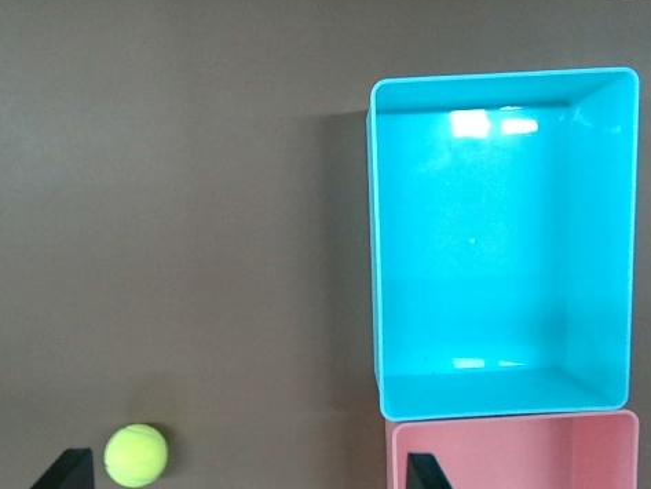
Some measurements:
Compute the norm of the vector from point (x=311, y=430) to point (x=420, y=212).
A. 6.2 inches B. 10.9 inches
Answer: B
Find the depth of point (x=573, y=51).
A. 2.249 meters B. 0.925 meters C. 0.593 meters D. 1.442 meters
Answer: C
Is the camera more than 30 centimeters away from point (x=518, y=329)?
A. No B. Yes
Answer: B
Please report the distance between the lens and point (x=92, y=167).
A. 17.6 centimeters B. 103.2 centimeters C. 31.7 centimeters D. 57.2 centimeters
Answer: D
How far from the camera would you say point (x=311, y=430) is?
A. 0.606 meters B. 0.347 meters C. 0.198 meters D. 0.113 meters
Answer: A
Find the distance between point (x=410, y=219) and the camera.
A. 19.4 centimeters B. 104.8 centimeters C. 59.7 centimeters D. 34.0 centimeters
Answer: C
